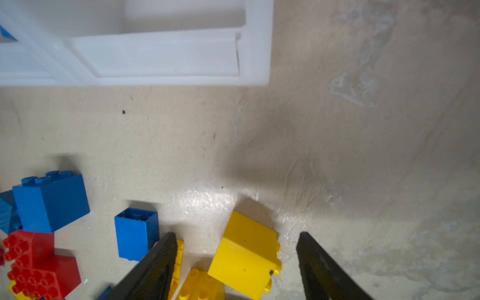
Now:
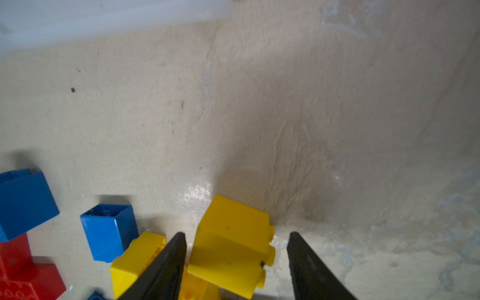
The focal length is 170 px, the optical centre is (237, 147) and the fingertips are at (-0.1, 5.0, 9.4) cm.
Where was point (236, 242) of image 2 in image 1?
[252, 253]
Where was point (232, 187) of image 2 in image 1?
[247, 206]
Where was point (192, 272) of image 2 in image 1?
[212, 275]
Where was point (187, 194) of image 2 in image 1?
[208, 207]
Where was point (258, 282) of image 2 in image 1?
[266, 288]
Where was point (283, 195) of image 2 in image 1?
[289, 217]
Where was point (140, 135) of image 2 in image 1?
[175, 155]
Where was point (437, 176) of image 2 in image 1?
[412, 215]
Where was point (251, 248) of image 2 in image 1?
[263, 258]
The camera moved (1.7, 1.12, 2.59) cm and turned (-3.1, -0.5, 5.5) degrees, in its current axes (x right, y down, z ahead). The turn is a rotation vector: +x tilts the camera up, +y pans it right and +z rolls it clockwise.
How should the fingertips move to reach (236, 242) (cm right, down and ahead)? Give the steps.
Same point in image 1: (252, 253)
Lens distortion: small
Without the rotation = (252, 253) rotated by (3.1, 0.5, -5.5) degrees = (262, 239)
Parallax in x = 262 - 236 = 26 px
Pixels from centre = 262 - 237 = 25 px
Depth = (focal length · move right - pixels from centre · move ahead) / parallax = (170 · 1.7 - 25 · 2.59) / 26 = (289 - 64.75) / 26 = 224.25 / 26 = 8.6 cm
Right of the camera ≈ -0.1 cm
Down from the camera ≈ 4.5 cm
Offset = (right, down, depth) - fingertips = (-0.1, 4.5, 8.6) - (-0.1, 5.0, 9.4) = (0.0, -0.5, -0.8) cm
Is that point where the fingertips would close? yes
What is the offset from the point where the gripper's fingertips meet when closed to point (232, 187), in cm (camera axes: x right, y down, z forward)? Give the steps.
Same point in image 1: (247, 206)
Lens distortion: small
Without the rotation = (247, 206) rotated by (3.1, 0.5, -5.5) degrees = (253, 195)
Parallax in x = 253 - 232 = 21 px
Pixels from centre = 253 - 237 = 16 px
Depth = (focal length · move right - pixels from centre · move ahead) / parallax = (170 · 1.7 - 16 · 2.59) / 21 = (289 - 41.44) / 21 = 247.56 / 21 = 11.8 cm
Right of the camera ≈ -0.3 cm
Down from the camera ≈ 2.6 cm
Offset = (right, down, depth) - fingertips = (-0.3, 2.6, 11.8) - (-0.1, 5.0, 9.4) = (-0.2, -2.4, 2.4) cm
Is that point where the fingertips would close? no
